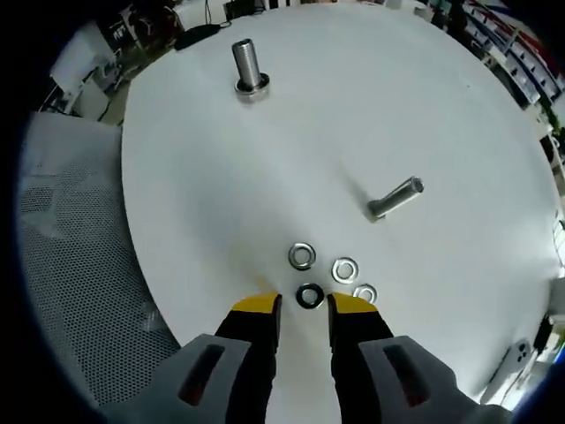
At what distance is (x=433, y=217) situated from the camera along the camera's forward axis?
5.12 inches

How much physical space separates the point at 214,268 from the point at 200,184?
2.74 inches

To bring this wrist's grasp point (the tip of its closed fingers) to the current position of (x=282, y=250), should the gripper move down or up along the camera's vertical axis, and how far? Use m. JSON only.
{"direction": "up", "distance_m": 0.029}

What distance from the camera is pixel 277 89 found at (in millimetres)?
164

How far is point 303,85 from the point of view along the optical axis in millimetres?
165

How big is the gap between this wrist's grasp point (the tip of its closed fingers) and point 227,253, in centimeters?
6.6

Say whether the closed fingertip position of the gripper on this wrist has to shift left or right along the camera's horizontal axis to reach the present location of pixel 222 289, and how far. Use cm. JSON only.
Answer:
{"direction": "left", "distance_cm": 6.6}

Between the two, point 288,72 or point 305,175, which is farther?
point 288,72

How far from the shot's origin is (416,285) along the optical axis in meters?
0.119

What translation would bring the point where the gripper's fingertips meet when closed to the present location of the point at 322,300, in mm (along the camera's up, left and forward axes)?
(-6, -8, -8)

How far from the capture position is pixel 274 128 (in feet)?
0.496

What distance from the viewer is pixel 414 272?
0.397 feet

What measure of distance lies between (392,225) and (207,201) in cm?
14.5

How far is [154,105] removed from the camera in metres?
0.175

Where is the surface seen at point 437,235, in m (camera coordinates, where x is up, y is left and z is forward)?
(-0.019, -0.122, 0.127)

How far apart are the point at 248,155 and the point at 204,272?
0.099 m

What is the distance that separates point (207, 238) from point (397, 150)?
0.579 feet

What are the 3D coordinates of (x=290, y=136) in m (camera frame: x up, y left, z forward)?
(0.064, 0.004, 0.149)

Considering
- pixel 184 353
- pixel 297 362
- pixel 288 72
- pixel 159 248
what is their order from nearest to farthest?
1. pixel 184 353
2. pixel 297 362
3. pixel 159 248
4. pixel 288 72

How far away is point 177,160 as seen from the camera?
0.486 ft

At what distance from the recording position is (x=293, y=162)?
0.469 ft

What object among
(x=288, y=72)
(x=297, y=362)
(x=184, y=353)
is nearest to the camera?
(x=184, y=353)

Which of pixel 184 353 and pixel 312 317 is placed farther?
pixel 312 317

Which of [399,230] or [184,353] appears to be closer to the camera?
[184,353]

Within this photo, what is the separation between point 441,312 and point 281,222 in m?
0.165

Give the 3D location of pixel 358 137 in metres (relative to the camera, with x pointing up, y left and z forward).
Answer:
(0.066, -0.055, 0.148)

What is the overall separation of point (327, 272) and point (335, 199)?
5.3 cm
